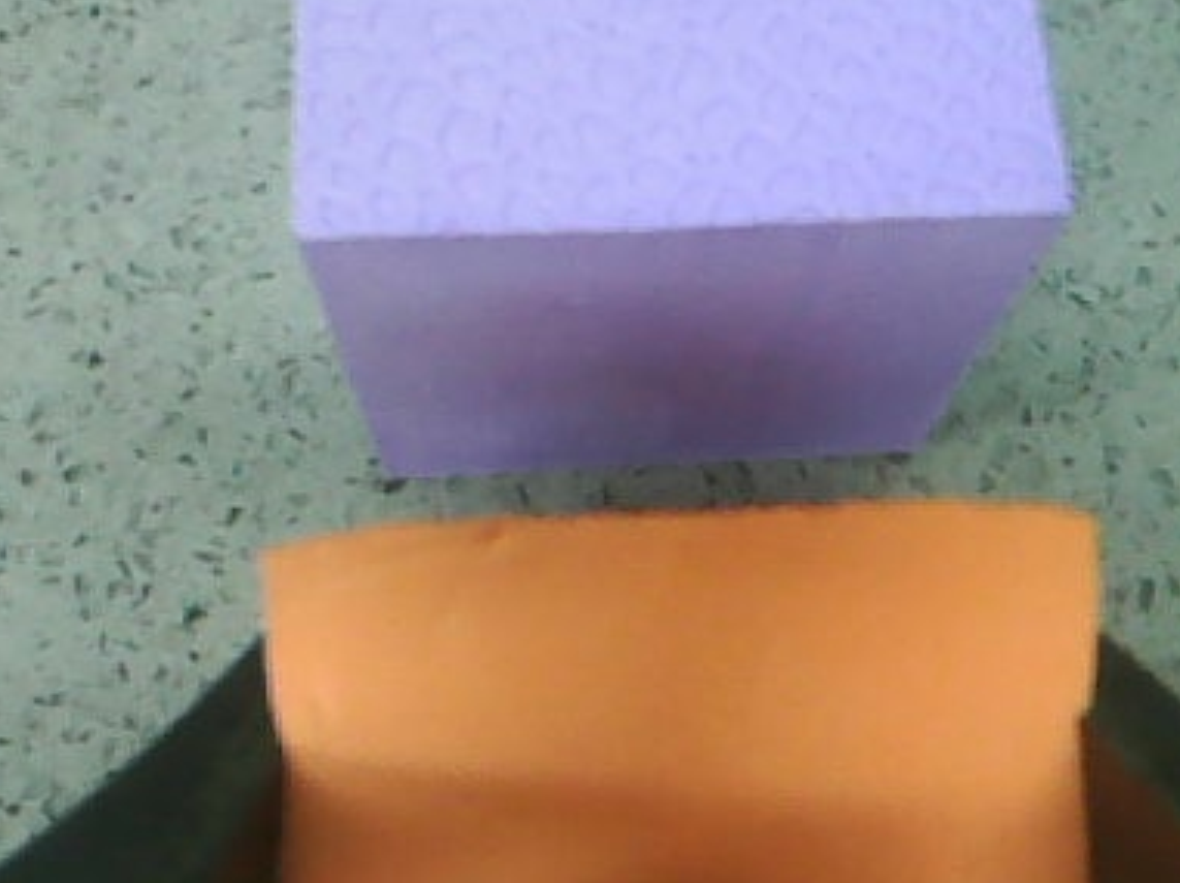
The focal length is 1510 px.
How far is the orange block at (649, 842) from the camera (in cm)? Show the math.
Actual size: about 5.1 cm
Edges: (283, 842), (1085, 842)
Apparent size = 1085 - 283 = 802 px
Depth = focal length * actual size / apparent size = 1510 * 5.1 / 802 = 9.6 cm
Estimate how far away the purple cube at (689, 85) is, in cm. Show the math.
Actual size: about 6.0 cm
Edges: (298, 85), (1048, 85)
Apparent size = 1048 - 298 = 750 px
Depth = focal length * actual size / apparent size = 1510 * 6.0 / 750 = 12.1 cm
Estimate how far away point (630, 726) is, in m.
0.096
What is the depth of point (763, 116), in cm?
12.0
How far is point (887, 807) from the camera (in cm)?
9.6
